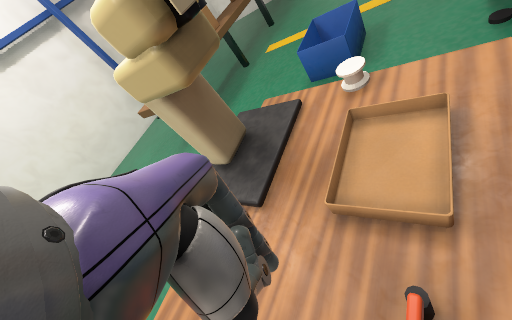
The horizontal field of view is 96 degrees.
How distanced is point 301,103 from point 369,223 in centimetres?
51.2

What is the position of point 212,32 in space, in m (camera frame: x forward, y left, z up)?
(0.586, 0.110, 0.321)

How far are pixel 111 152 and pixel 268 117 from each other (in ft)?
13.776

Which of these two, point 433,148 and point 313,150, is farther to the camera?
point 313,150

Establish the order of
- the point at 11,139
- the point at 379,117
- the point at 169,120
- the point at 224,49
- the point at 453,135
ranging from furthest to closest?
the point at 224,49 > the point at 11,139 > the point at 169,120 > the point at 379,117 > the point at 453,135

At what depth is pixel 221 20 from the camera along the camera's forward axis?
3478mm

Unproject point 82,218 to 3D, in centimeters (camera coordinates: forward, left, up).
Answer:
(5.6, 4.2, -1.4)

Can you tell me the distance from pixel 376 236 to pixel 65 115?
466.2 centimetres

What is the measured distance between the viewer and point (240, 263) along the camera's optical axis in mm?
94

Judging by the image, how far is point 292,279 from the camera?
1.649ft

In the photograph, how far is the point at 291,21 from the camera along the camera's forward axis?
12.464 feet

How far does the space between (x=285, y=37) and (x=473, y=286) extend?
3.773m

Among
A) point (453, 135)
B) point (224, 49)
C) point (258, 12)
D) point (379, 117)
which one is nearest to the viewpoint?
point (453, 135)

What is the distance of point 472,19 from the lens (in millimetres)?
1695

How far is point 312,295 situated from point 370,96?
572mm

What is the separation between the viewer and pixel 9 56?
3.236 meters

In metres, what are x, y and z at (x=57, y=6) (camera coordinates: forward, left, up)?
(3.540, 3.024, 2.338)

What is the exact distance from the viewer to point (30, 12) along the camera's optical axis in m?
3.412

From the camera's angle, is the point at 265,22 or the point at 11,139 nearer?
the point at 11,139

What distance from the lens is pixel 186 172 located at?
0.340ft

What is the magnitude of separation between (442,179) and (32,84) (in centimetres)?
482.2

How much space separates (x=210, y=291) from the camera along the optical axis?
0.279 ft

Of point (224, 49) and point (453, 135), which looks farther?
point (224, 49)
